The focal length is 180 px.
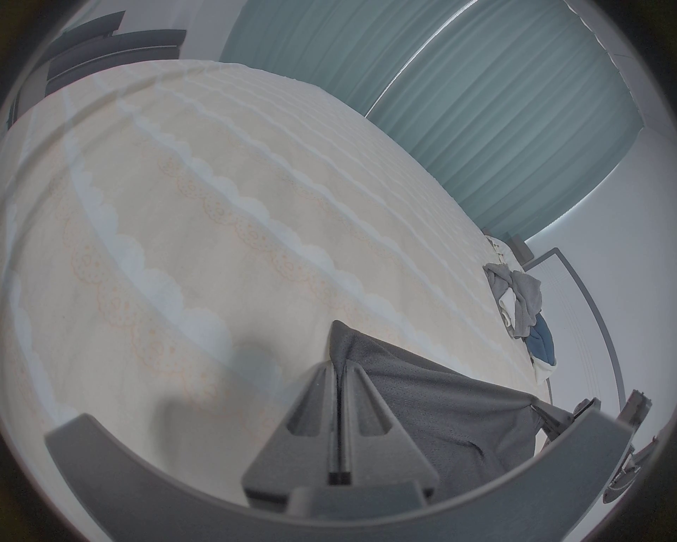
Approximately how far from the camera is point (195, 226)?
0.085 meters

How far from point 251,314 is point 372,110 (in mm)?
1511

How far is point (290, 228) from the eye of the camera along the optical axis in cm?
12.3

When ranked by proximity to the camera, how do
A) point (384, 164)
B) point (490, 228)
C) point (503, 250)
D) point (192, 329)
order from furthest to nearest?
point (490, 228) → point (503, 250) → point (384, 164) → point (192, 329)

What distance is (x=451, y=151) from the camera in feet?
3.383

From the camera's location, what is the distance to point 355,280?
0.133m

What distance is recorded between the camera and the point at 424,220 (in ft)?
0.998

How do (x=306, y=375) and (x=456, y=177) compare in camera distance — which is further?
(x=456, y=177)

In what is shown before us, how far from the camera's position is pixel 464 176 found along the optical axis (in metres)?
1.108

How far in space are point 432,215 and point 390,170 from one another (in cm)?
13.7

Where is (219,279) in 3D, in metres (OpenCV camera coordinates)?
(-0.058, 0.004, 0.081)

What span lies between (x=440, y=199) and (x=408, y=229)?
485 millimetres

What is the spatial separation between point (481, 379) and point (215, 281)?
289 millimetres

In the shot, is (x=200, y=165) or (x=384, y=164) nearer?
(x=200, y=165)

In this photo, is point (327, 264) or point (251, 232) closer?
point (251, 232)

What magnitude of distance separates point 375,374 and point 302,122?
357 millimetres

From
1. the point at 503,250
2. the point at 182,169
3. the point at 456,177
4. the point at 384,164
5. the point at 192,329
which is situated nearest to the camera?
the point at 192,329

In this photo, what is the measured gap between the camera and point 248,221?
107mm

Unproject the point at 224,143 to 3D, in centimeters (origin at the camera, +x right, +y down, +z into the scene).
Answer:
(-10.3, -11.8, 12.9)

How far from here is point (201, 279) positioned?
75 millimetres

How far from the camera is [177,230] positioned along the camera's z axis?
78mm

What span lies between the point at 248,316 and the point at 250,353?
18mm

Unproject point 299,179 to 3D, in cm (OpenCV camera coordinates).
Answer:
(-3.6, -8.7, 16.0)
